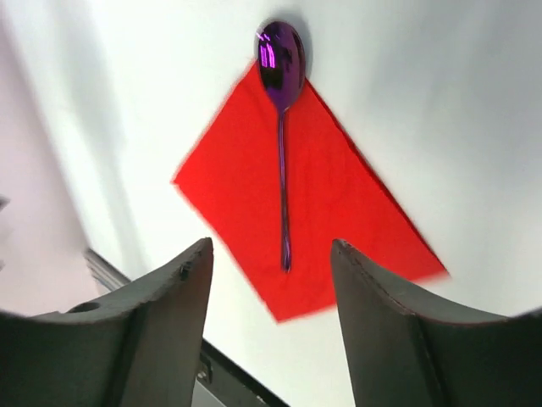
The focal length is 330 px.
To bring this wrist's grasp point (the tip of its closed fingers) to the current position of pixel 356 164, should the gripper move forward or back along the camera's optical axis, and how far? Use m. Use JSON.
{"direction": "forward", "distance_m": 0.075}

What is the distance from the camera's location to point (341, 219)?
25.3 cm

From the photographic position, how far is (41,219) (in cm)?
64.3

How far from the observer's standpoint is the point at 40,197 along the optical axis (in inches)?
24.60

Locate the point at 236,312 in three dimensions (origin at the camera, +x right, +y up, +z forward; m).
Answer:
(-0.050, -0.138, 0.429)

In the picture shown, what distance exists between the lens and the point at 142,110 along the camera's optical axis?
14.06 inches

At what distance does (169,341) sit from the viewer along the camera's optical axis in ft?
0.290

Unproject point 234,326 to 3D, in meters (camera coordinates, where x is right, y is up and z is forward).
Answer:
(-0.056, -0.164, 0.453)

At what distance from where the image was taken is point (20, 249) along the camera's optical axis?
634 millimetres

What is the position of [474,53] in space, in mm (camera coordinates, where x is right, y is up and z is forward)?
(97, 74, 159)

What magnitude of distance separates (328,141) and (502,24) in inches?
4.39

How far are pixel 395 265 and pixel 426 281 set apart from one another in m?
0.023

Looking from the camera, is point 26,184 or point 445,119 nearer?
point 445,119

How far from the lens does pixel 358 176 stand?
22.8 centimetres

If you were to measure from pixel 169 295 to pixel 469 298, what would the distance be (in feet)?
0.680

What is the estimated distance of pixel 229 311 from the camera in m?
0.440

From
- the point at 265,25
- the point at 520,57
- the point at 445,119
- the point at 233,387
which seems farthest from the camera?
the point at 233,387

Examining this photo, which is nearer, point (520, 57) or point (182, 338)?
point (182, 338)

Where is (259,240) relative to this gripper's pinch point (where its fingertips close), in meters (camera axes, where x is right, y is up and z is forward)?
(-0.014, -0.017, 0.178)

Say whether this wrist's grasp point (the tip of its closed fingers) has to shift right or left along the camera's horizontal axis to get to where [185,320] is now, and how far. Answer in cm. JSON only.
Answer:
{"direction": "left", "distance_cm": 2.7}

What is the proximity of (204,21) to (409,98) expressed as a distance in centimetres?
16.6

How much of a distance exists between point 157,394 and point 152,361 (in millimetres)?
11

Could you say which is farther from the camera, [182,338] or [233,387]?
[233,387]

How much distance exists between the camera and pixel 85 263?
0.755m

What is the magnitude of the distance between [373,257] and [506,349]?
215 mm

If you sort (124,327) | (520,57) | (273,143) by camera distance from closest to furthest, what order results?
1. (124,327)
2. (520,57)
3. (273,143)

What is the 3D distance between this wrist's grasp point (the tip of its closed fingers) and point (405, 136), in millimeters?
109
